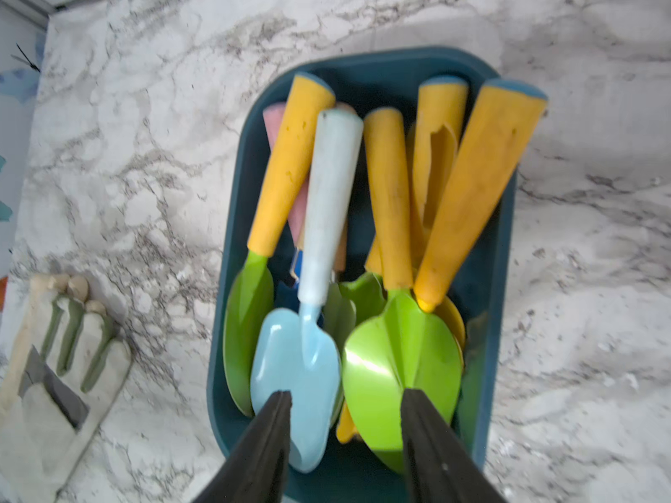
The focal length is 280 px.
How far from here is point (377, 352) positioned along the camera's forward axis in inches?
6.27

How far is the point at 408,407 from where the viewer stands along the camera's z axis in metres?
0.087

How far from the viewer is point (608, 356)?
16.4 centimetres

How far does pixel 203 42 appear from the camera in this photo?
0.302 m

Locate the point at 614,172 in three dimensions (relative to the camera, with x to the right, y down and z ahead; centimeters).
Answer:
(16.9, -4.5, 16.8)

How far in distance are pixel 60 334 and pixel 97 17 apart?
38.2 cm

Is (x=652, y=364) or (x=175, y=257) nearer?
(x=652, y=364)

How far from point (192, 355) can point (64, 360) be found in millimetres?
171

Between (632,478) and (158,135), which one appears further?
(158,135)

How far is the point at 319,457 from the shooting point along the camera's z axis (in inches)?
6.76

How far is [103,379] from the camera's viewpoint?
0.313m

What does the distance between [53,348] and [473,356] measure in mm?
439

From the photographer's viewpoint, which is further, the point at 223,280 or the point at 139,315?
the point at 139,315

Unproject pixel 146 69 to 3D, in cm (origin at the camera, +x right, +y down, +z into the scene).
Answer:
(-22.3, -20.0, 33.4)

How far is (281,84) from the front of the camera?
0.181m

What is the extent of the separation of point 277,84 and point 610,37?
211 mm

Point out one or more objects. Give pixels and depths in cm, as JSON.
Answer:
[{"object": "storage box", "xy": [370, 64], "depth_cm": 16.2}, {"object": "blue shovel", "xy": [305, 348], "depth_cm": 17.6}]

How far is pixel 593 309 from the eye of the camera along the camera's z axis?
16.8 centimetres
